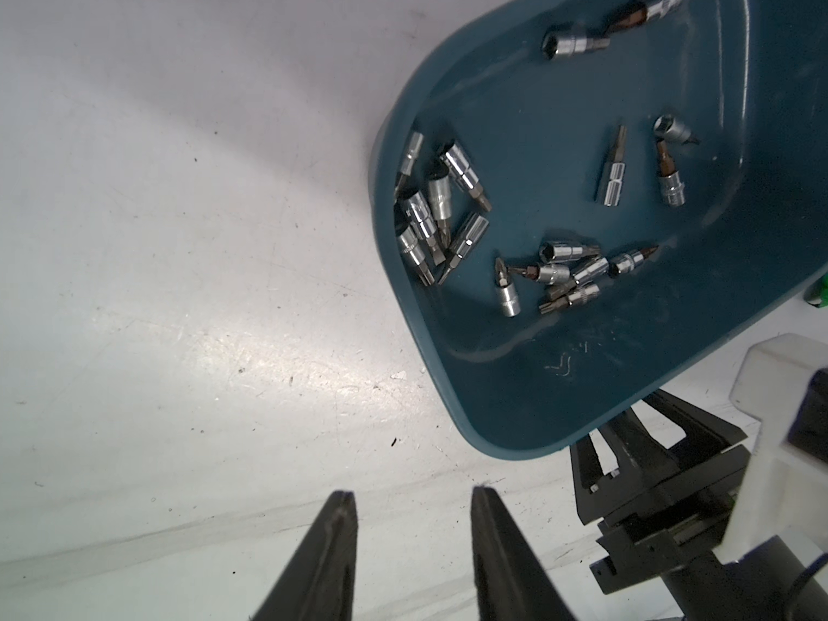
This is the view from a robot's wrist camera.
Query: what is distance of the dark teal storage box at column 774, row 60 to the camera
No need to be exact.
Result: 19 cm
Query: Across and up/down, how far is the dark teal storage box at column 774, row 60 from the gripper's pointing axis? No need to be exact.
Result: 20 cm to the right; 10 cm up
